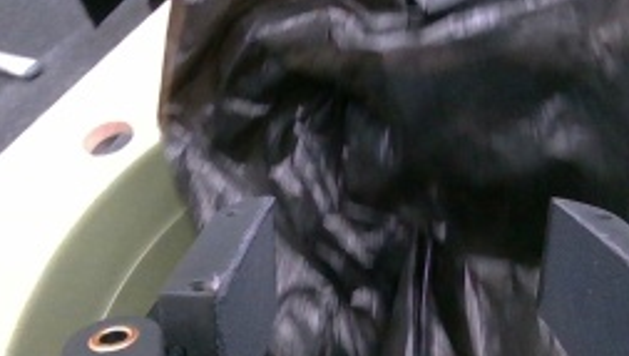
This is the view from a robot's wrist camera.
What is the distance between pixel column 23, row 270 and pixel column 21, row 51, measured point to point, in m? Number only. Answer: 1.749
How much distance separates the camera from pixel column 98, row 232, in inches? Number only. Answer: 6.9
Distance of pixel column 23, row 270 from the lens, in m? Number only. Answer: 0.418
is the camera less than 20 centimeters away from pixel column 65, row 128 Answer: no
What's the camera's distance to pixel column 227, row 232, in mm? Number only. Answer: 90
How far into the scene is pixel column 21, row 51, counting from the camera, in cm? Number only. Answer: 191.4
